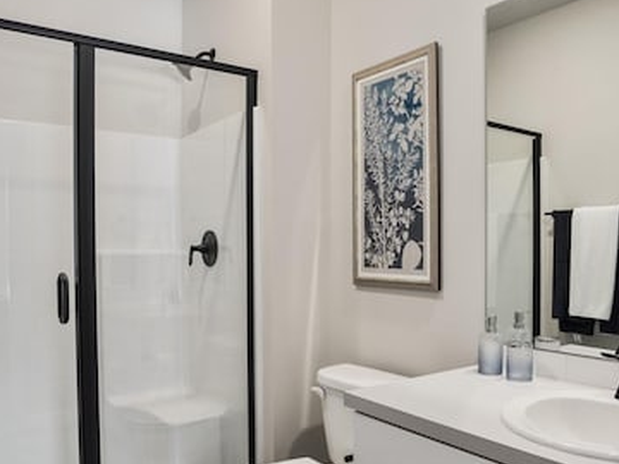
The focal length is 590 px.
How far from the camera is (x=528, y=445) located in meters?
1.06

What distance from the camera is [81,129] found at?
2154 millimetres

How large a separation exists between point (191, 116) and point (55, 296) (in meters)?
0.86

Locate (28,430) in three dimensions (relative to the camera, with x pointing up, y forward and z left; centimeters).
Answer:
(-73, 229, 103)

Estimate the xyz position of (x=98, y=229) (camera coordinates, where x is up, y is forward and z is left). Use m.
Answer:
(0.01, 2.20, 0.76)

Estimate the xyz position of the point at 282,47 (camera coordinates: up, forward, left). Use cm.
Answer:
(74, 234, 10)

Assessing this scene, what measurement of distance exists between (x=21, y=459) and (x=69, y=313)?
57 cm

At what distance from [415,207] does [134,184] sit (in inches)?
42.3

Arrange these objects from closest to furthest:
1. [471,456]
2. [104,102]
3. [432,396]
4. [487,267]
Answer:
1. [471,456]
2. [432,396]
3. [487,267]
4. [104,102]

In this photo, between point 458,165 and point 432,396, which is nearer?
point 432,396

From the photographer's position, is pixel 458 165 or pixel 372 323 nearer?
pixel 458 165

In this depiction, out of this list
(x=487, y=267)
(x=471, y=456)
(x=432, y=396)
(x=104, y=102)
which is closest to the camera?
(x=471, y=456)

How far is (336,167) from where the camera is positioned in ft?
7.94

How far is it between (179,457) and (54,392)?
536 millimetres

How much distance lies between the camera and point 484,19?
1757 mm

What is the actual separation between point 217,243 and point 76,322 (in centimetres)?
60

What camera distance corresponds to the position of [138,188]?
7.57 ft

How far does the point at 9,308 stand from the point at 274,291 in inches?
37.6

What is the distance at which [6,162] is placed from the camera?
2213 millimetres

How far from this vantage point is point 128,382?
2.28 meters

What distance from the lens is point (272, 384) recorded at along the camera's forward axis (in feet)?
7.65

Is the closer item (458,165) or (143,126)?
(458,165)

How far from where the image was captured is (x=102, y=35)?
2957 mm
